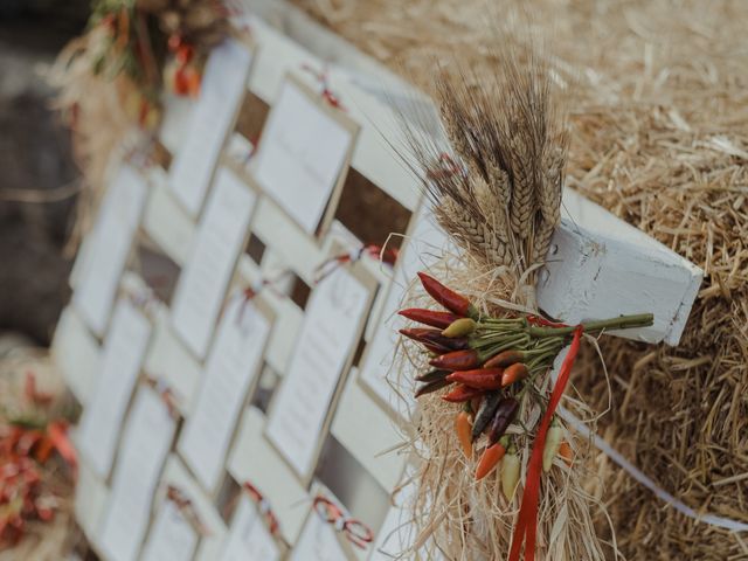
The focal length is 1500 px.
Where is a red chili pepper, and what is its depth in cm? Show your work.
Pixel: (429, 317)
Edges: (397, 312), (458, 318)
Span in the image = sqrt((458 - 397)^2 + (318 - 312)^2) = 61 px
True span: about 5.0 cm
Depth = focal length * true span / span in the image = 1500 * 5.0 / 61 = 123.0 cm
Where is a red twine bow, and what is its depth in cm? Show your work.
Pixel: (344, 523)
Edges: (314, 499), (369, 542)
Span in the image = sqrt((369 - 314)^2 + (542 - 499)^2) = 70 px
True span: about 6.8 cm
Depth = focal length * true span / span in the image = 1500 * 6.8 / 70 = 145.7 cm
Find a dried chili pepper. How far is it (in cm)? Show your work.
Pixel: (434, 338)
Edges: (400, 330), (466, 346)
Span in the image = sqrt((466 - 400)^2 + (346 - 330)^2) = 68 px
True span: about 5.6 cm
Depth = focal length * true span / span in the image = 1500 * 5.6 / 68 = 123.5 cm
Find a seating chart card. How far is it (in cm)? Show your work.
Pixel: (318, 368)
Edges: (290, 464), (351, 270)
Span in the image = sqrt((351 - 290)^2 + (464 - 270)^2) = 203 px
True span: about 20.9 cm
Depth = focal length * true span / span in the image = 1500 * 20.9 / 203 = 154.4 cm
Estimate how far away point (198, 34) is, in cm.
186.8
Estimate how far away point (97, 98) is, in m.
2.059
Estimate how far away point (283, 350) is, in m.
1.626
